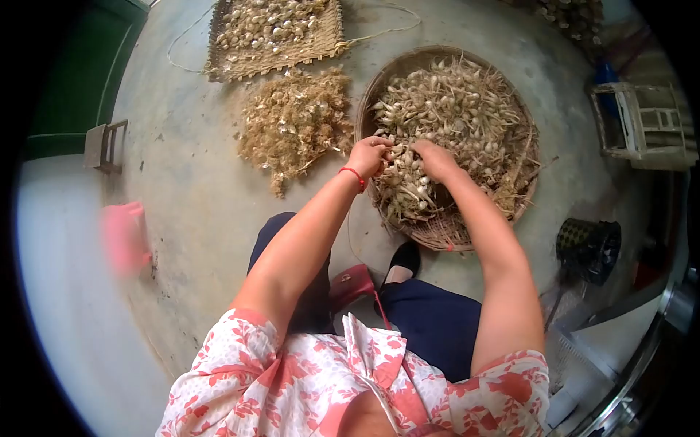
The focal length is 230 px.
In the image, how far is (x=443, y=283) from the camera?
2.140 ft

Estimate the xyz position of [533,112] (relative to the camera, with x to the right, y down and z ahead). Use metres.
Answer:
(0.625, -0.379, 0.572)

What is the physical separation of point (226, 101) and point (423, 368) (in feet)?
2.597

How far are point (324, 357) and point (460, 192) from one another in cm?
34.6

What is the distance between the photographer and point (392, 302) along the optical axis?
1.670 feet

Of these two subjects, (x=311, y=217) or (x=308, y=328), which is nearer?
(x=311, y=217)

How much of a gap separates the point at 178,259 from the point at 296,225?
27.40 inches

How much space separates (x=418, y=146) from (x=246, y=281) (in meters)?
0.442

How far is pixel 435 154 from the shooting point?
1.455 feet

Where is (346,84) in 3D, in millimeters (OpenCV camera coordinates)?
(-39, -353, 528)

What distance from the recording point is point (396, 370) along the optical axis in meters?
0.214

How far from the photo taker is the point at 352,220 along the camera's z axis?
592 millimetres

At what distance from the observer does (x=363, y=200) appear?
1.979 ft

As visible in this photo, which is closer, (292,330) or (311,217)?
(311,217)

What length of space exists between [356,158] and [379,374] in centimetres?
32.7

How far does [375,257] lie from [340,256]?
0.335ft

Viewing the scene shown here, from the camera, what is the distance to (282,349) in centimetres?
22.0

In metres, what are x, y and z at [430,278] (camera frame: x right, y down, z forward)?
(0.213, 0.190, 0.654)

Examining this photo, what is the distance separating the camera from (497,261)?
0.275 meters

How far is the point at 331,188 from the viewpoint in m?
0.344
